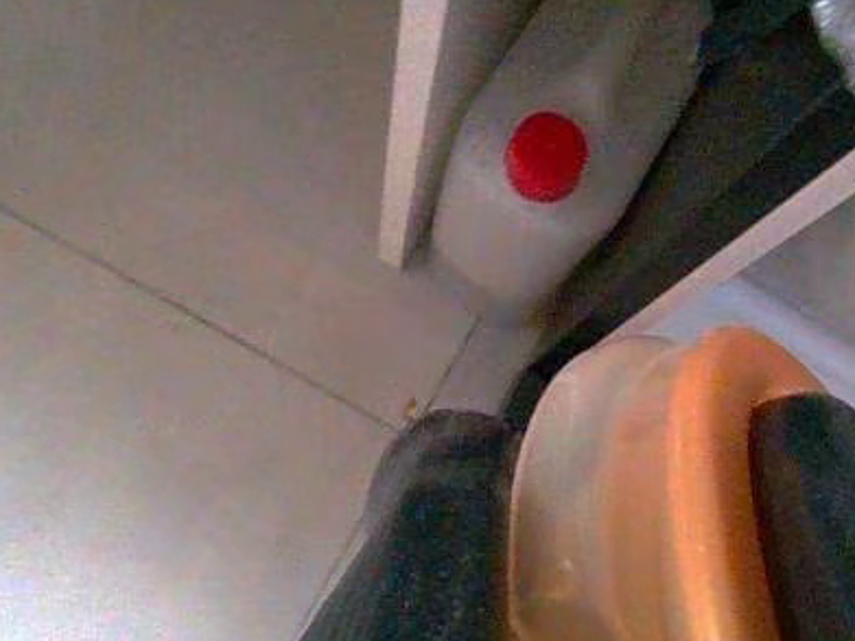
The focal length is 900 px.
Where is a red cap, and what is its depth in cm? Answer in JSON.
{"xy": [567, 123], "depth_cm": 45.0}
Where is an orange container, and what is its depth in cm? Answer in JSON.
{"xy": [654, 620], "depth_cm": 7.0}
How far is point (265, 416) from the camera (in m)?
0.63
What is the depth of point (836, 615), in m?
0.06
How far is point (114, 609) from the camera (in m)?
0.59
